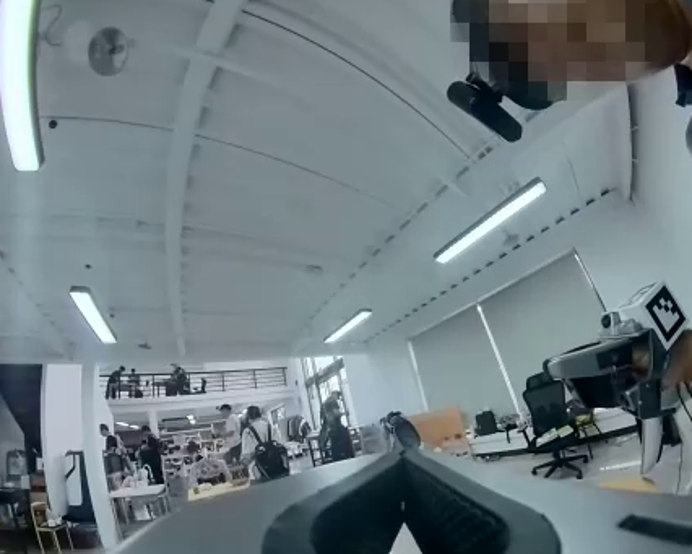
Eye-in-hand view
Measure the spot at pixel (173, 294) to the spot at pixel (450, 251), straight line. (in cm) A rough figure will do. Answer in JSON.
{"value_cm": 270}
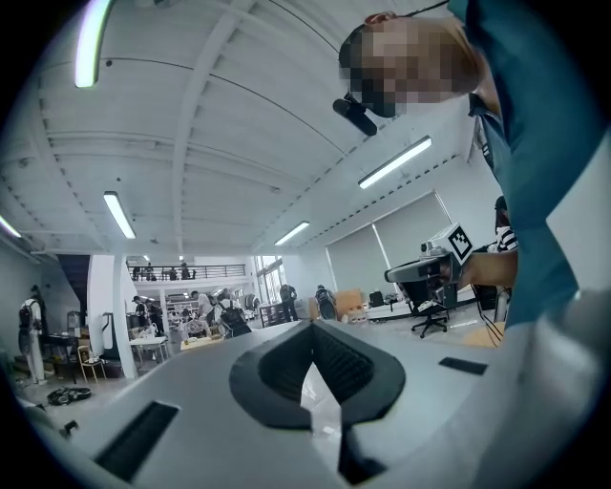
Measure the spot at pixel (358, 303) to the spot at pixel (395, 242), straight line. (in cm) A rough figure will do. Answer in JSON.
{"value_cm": 186}
